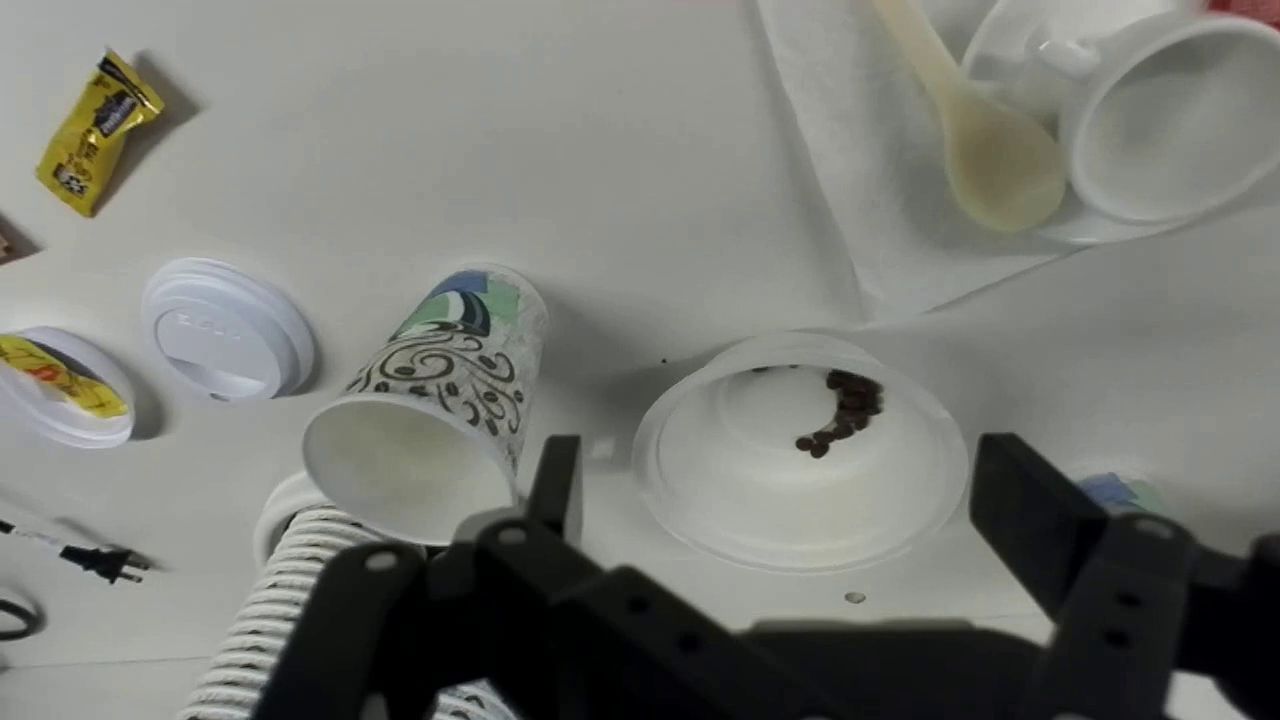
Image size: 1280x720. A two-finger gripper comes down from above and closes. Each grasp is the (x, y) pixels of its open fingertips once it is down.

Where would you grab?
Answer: [[56, 87], [152, 165]]

